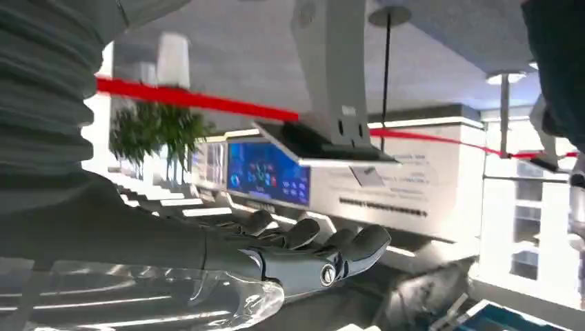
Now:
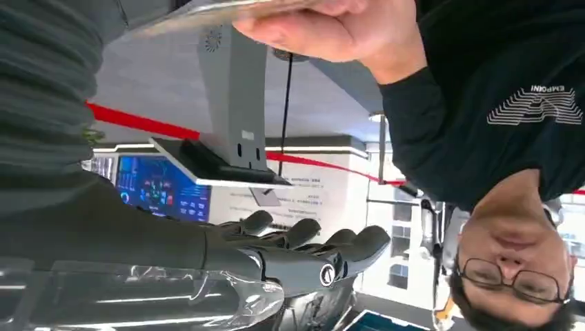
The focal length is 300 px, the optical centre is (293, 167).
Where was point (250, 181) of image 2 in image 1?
[354, 159]
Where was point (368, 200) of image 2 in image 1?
[484, 177]
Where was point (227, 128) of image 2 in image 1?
[327, 105]
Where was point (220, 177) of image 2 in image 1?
[322, 157]
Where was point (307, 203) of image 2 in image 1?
[411, 182]
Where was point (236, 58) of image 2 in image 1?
[333, 29]
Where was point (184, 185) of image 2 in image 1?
[287, 167]
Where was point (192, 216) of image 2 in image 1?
[293, 197]
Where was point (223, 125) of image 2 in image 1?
[323, 103]
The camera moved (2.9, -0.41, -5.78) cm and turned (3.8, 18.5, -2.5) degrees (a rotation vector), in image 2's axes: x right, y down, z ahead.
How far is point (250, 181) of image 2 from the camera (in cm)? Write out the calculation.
Match in image 1: (354, 159)
Lens distortion: small
Without the rotation = (354, 159) rotated by (-3.8, -18.5, 2.5) degrees = (256, 180)
Parallax in x = 256 - 250 = 6 px, too small to triangulate
Depth by eye ~ 110.9 cm
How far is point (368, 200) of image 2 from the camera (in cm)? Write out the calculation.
Match in image 1: (484, 177)
Lens distortion: small
Without the rotation = (484, 177) rotated by (-3.8, -18.5, 2.5) degrees = (367, 200)
Parallax in x = 367 - 368 = -1 px, too small to triangulate
Depth by eye ~ 623.8 cm
